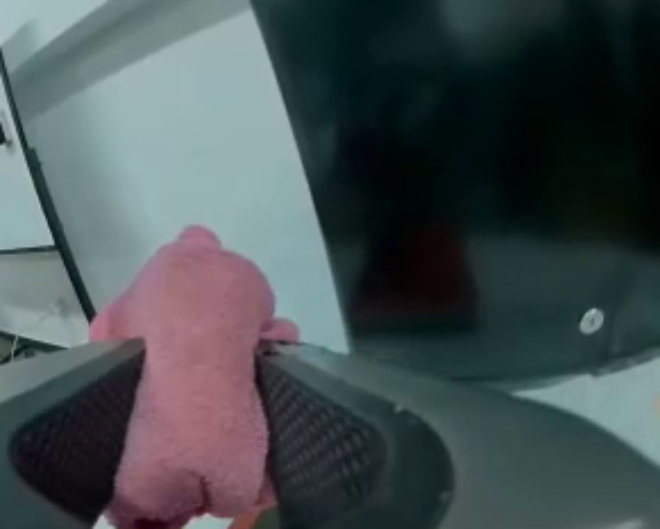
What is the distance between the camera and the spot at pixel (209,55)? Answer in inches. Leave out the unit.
29.7
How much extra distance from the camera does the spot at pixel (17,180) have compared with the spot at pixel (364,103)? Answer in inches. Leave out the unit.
19.1
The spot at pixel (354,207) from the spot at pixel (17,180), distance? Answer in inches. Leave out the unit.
41.4
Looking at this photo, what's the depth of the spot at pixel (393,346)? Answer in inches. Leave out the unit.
12.6
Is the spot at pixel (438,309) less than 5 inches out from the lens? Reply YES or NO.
NO
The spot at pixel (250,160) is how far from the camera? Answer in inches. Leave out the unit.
34.8
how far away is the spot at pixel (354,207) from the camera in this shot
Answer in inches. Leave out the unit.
10.4
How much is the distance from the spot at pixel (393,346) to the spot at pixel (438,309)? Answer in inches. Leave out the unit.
2.1
